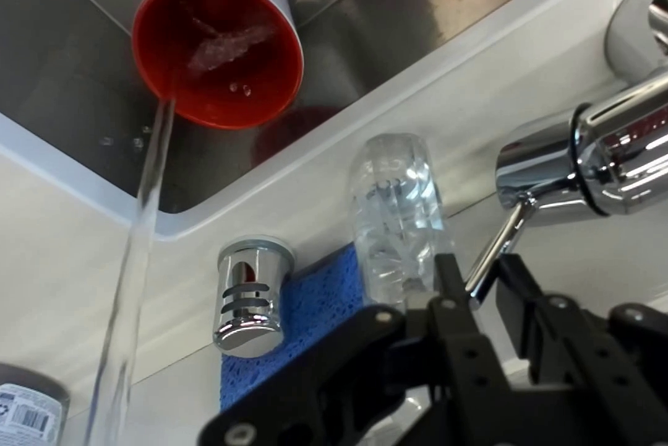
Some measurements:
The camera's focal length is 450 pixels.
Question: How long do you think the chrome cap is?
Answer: 67 mm

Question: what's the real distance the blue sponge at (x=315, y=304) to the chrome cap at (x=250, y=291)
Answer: 38 mm

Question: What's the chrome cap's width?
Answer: 35 mm

